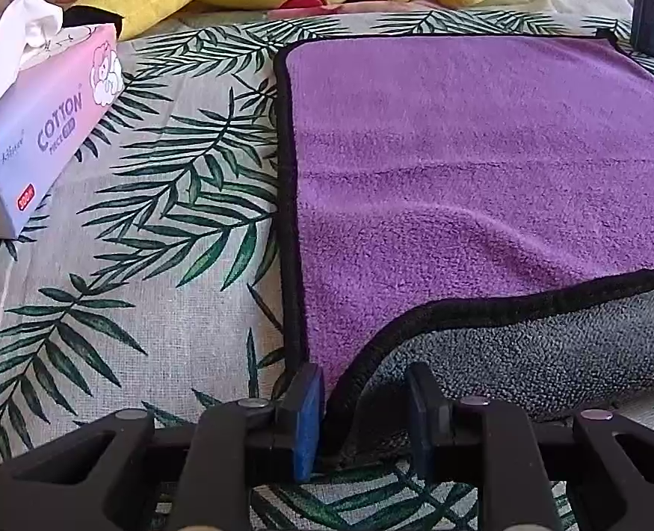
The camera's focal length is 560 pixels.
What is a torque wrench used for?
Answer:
It is used to tighten a bolt or nut to a specific torque.
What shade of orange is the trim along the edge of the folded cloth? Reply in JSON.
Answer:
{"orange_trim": false, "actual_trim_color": "black"}
Which is the more distant of the tissue box at (12, 135) and the purple towel at (475, 150)? Reply in plain English.
Answer:
The purple towel is the more distant one.
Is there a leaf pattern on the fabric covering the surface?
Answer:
Yes, the fabric is printed with green leafy fronds.
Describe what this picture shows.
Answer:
A dark gripper is at the near corner of a two-sided cloth, purple on one side and gray on the other, lying on a leaf-print fabric with a pink and white tissue box to the left.
